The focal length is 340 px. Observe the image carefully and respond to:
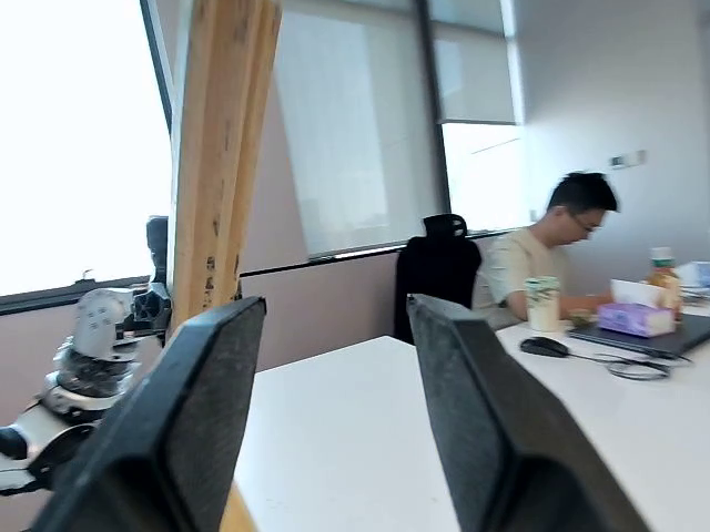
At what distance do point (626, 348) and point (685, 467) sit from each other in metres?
0.389

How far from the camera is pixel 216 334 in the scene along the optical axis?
0.070 metres

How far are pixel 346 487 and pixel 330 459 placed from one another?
0.208 feet

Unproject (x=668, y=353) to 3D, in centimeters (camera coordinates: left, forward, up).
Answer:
(-63.8, 67.0, -13.7)

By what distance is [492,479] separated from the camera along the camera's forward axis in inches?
2.23

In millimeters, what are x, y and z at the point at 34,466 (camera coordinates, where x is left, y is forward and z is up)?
(273, 286, -158)

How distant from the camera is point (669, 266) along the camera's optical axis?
786mm

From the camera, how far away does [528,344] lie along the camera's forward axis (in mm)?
786

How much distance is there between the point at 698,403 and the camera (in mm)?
513

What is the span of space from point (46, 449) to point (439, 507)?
1.335ft

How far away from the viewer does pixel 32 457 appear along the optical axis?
286 millimetres

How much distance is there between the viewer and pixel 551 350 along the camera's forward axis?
0.751m

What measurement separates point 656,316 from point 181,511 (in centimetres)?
100.0

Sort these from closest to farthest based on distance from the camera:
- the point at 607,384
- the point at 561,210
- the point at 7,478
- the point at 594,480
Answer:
1. the point at 594,480
2. the point at 7,478
3. the point at 607,384
4. the point at 561,210

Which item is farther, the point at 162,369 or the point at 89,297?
the point at 89,297

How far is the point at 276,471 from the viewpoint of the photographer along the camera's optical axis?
1.640ft

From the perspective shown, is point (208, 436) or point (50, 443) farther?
point (50, 443)

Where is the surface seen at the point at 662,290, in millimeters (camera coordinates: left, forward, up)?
(-712, 762, -15)

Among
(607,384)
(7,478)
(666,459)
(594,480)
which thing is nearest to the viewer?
(594,480)

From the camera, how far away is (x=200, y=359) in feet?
0.211

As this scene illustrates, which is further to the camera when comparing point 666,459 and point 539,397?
point 666,459
